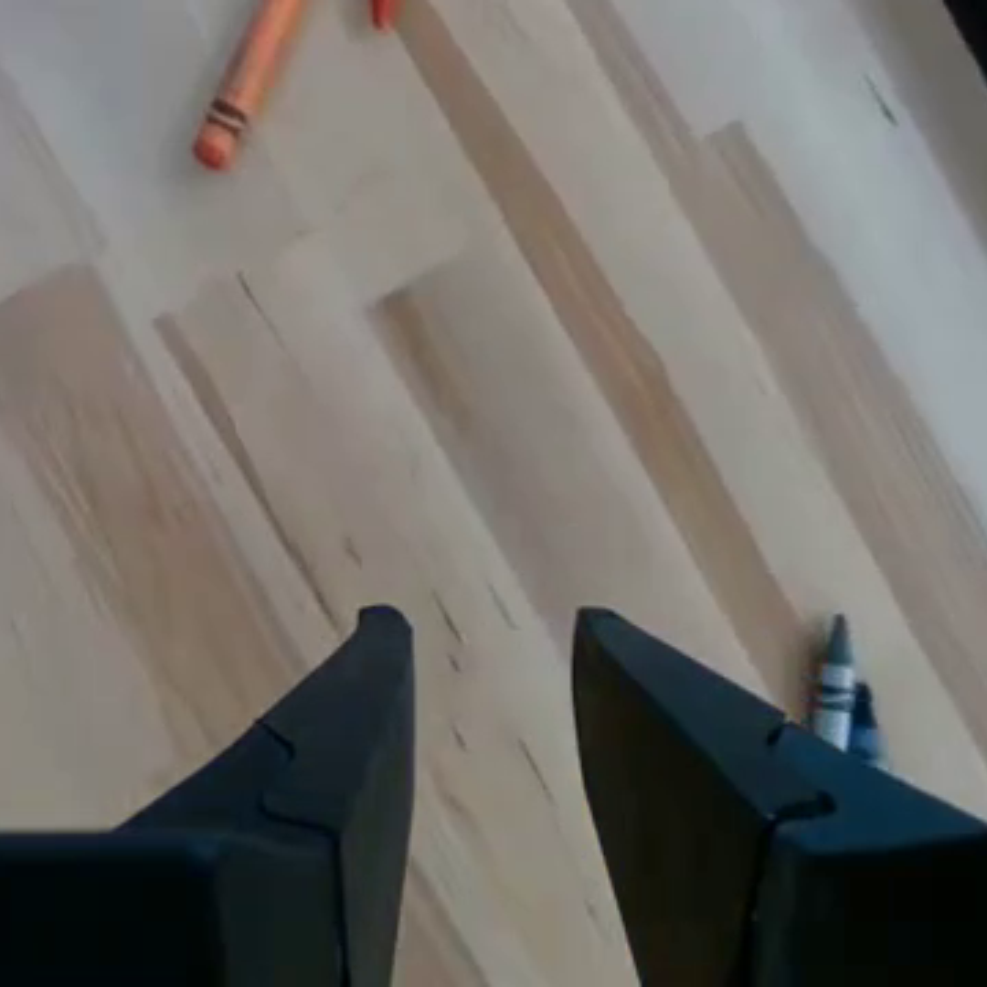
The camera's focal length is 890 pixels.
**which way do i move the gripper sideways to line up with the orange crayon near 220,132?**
left

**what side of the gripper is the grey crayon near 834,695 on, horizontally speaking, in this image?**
right

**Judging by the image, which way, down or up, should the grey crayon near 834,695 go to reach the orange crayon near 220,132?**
up

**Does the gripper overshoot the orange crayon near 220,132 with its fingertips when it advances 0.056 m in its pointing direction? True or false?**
false

